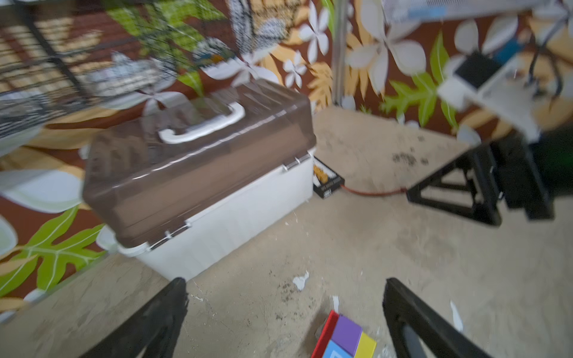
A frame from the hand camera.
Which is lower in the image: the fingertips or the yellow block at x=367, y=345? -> the yellow block at x=367, y=345
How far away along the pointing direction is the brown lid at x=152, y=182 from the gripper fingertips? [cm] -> 15.2 centimetres
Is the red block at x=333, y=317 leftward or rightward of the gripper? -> right
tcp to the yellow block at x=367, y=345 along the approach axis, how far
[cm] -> 7.0 centimetres
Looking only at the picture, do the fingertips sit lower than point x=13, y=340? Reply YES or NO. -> NO
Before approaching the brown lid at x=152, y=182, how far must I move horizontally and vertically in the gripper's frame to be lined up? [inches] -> left by 6.1 inches, down by 1.0 inches
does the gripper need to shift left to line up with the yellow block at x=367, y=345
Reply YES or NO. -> NO
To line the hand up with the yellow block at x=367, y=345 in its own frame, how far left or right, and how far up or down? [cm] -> right by 10.1 centimetres, down by 19.3 centimetres
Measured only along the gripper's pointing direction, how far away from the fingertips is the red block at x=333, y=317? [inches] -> 3.9 inches
